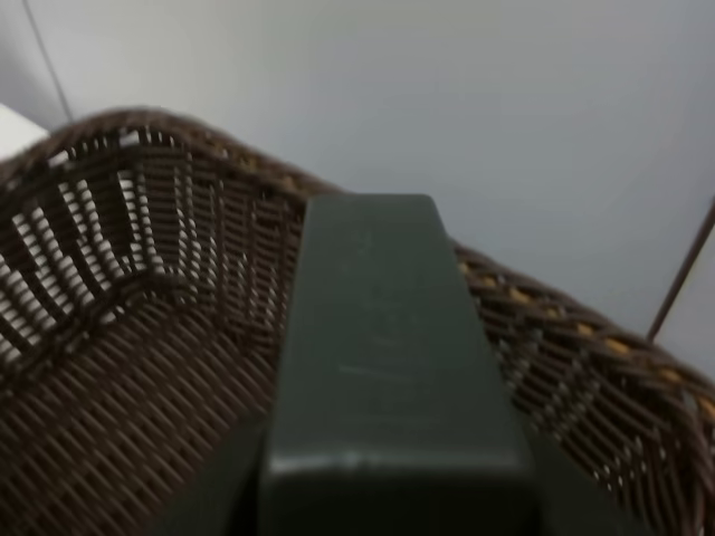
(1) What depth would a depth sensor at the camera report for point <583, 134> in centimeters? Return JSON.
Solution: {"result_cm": 28.5}
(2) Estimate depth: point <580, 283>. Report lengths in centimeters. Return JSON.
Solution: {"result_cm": 33.2}
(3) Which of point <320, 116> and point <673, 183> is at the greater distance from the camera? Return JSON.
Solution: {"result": "point <320, 116>"}
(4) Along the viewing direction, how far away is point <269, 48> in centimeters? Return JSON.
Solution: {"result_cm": 36.2}
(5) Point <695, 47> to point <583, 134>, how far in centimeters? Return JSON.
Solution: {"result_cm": 5.5}
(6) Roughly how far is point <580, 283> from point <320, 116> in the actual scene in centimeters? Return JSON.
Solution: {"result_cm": 16.3}
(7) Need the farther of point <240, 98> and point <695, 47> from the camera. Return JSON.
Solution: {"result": "point <240, 98>"}
